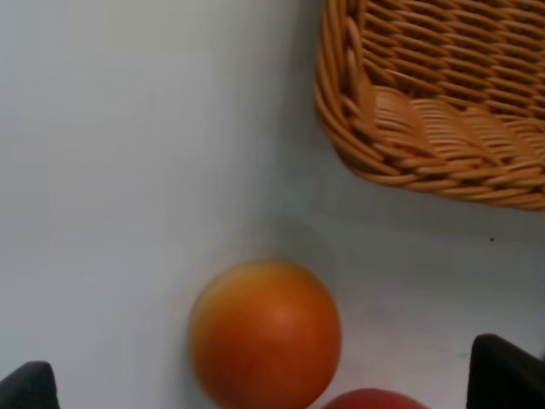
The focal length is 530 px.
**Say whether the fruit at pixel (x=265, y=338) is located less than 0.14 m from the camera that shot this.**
no

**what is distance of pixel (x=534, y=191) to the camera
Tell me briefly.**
Looking through the camera, pixel (x=534, y=191) is about 0.192 m away.

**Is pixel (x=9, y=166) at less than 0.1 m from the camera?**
no

